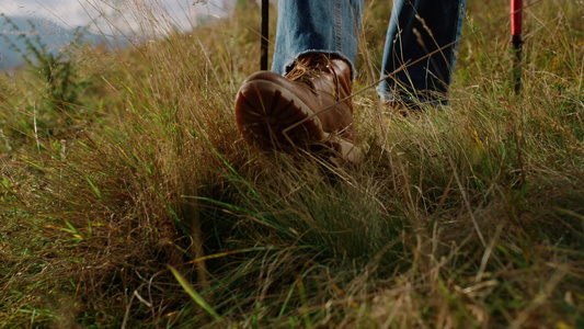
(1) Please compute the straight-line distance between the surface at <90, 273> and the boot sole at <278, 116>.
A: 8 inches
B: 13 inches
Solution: B
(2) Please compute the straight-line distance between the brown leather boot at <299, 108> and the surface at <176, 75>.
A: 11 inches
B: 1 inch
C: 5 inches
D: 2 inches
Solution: A
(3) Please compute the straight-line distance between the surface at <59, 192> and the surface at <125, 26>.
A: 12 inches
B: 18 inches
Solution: A
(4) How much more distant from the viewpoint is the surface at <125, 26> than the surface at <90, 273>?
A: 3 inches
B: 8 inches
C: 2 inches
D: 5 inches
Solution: B
